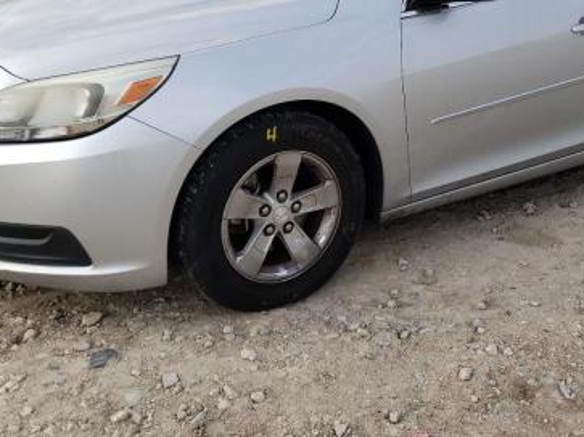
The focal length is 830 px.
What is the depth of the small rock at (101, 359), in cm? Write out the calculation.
Endpoints: (89, 366), (114, 349)
Physical size ≈ 10.1 cm
Size in pixels = √((114 − 89)² + (366 − 349)²) = 30 px
Depth = focal length × physical size ÷ size in pixels = 830 × 10.1 ÷ 30 = 279.4 cm
